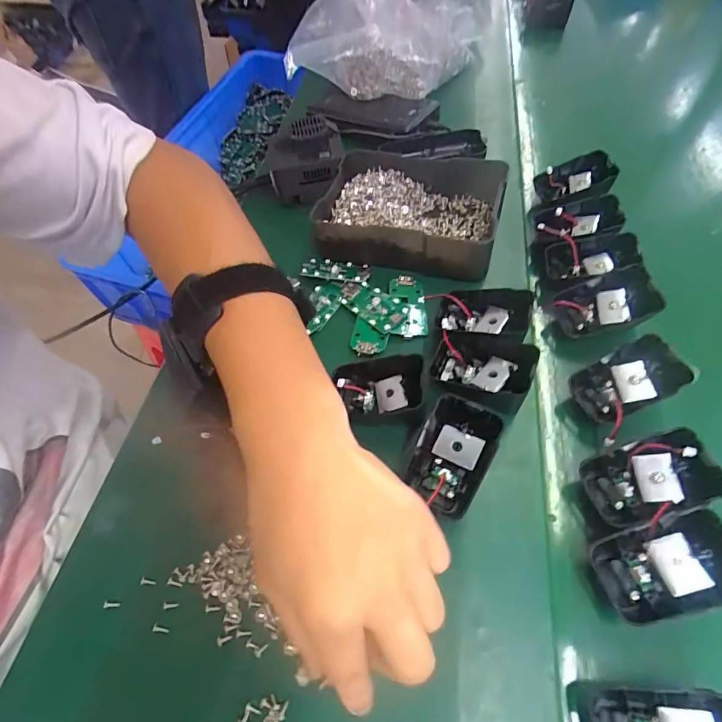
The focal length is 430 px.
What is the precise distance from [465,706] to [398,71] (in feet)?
1.871

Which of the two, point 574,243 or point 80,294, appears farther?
point 80,294

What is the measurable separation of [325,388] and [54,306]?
60.3 cm

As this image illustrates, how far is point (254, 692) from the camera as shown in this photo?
0.226 meters

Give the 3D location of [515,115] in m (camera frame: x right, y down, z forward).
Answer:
(0.190, -0.302, 0.528)

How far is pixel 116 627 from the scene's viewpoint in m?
0.248

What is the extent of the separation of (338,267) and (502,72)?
459mm

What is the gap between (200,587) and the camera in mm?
257

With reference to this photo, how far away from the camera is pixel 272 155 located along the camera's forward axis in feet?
1.476

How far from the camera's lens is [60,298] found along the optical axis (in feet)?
2.074

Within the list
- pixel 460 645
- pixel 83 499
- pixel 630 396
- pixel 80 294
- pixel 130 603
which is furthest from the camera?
pixel 80 294

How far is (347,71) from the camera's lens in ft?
1.634

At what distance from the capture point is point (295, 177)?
1.458 ft

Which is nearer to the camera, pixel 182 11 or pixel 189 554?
pixel 189 554

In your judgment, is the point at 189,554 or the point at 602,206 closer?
the point at 189,554

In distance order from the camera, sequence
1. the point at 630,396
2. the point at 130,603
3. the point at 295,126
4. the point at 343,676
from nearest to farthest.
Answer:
the point at 343,676 < the point at 130,603 < the point at 630,396 < the point at 295,126

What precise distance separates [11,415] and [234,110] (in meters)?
0.819

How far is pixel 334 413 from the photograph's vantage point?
0.224 metres

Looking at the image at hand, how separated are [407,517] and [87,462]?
11.08 inches

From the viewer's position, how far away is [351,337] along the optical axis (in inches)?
13.76

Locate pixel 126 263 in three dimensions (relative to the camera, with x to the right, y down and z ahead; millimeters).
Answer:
(-316, -131, 575)

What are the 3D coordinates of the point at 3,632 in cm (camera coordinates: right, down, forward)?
(-22.3, 16.9, 26.6)

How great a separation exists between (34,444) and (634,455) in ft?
1.363
